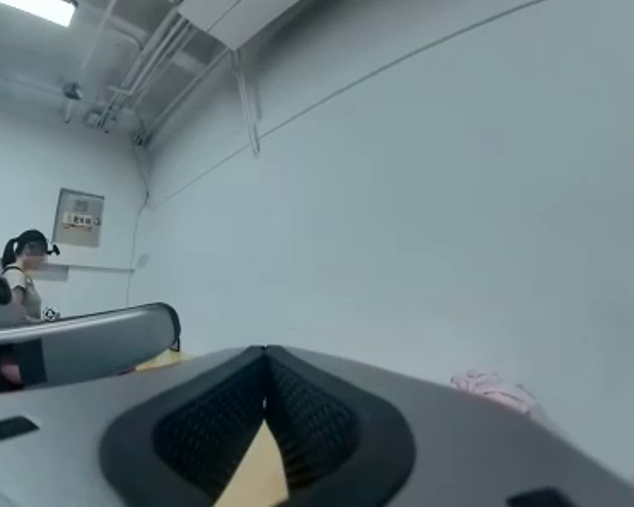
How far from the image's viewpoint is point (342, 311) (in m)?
1.210

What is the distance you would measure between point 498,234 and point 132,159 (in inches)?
133.22

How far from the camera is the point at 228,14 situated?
119.5 centimetres

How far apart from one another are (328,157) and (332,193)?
0.645 feet

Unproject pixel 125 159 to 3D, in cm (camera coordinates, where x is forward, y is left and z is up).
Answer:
(235.4, 221.2, 106.2)

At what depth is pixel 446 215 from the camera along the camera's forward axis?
0.995m

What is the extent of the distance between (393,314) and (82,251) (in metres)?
2.747

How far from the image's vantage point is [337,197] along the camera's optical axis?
1.258 meters

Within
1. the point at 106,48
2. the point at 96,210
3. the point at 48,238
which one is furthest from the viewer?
the point at 96,210

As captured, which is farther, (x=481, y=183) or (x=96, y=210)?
(x=96, y=210)

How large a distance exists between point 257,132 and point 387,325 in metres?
1.399

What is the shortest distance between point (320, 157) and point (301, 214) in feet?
1.046

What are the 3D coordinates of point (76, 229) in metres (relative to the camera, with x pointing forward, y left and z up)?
(1.881, 2.364, 0.161)

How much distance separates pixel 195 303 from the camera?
183.0cm

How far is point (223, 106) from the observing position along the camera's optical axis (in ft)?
5.979

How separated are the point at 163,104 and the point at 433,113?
2.683m

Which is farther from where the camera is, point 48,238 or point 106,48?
point 48,238

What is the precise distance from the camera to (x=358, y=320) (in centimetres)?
116.9

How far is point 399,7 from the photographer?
1.070 meters

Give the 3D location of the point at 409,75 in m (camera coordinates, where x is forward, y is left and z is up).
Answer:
(1.065, -0.478, 0.824)

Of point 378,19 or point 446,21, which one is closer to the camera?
point 446,21

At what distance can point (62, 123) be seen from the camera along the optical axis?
1.705 m

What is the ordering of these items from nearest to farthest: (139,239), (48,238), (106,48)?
1. (106,48)
2. (48,238)
3. (139,239)
